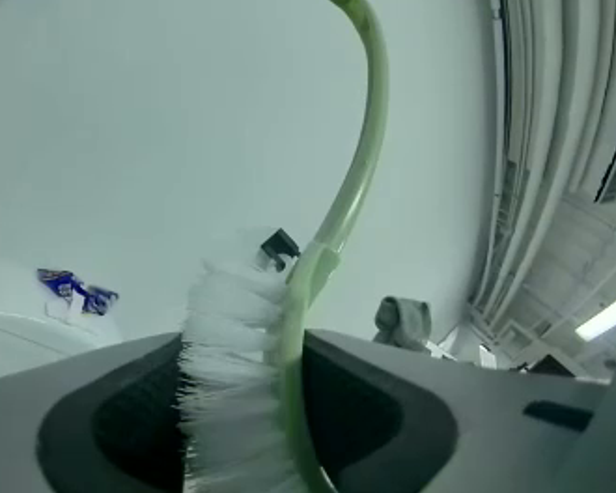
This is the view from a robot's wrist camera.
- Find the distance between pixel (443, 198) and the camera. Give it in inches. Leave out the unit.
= 65.6
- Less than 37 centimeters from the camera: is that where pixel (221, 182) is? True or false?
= False.
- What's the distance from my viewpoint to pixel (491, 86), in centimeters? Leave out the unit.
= 139.2
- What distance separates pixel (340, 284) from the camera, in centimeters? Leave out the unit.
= 147.2
